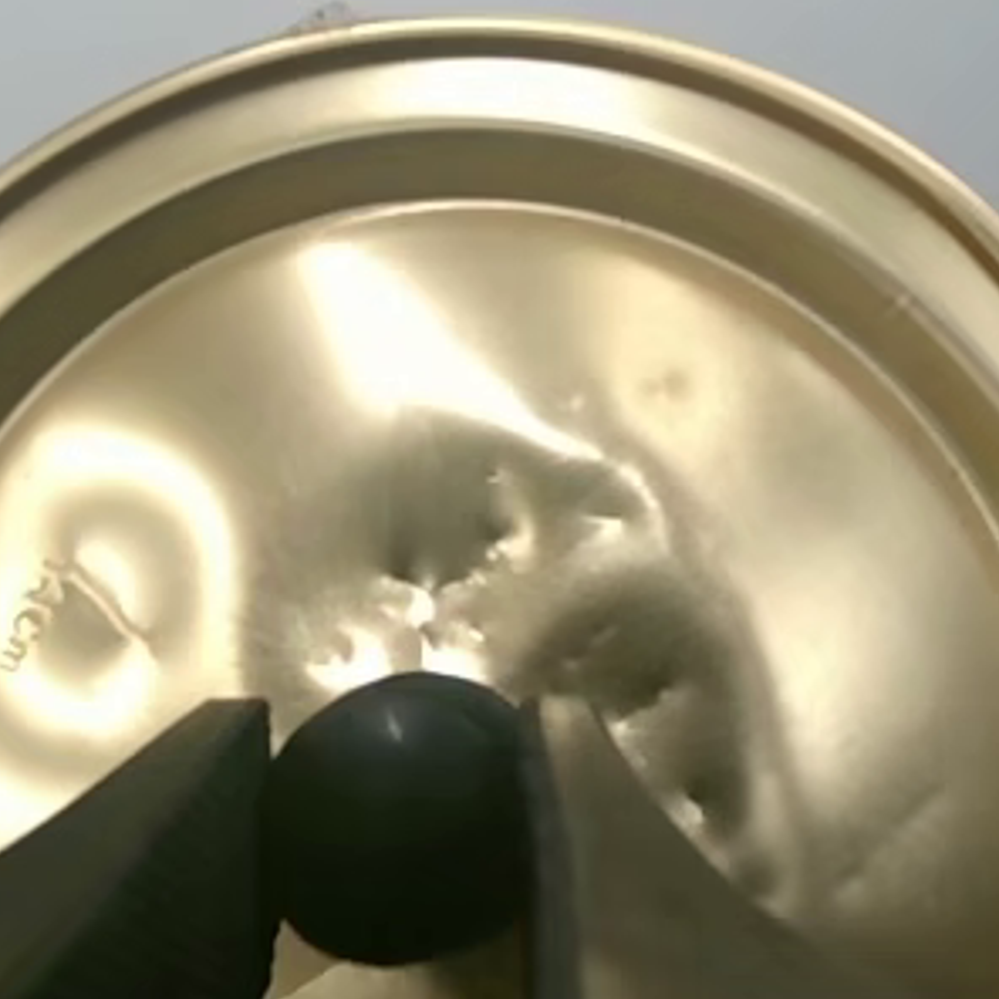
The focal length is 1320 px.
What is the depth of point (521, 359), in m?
0.145
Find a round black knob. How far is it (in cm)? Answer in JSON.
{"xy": [396, 818], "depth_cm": 11.8}
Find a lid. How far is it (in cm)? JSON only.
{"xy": [524, 356], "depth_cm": 14.5}
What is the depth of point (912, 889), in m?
0.135
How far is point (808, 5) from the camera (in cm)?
44.8
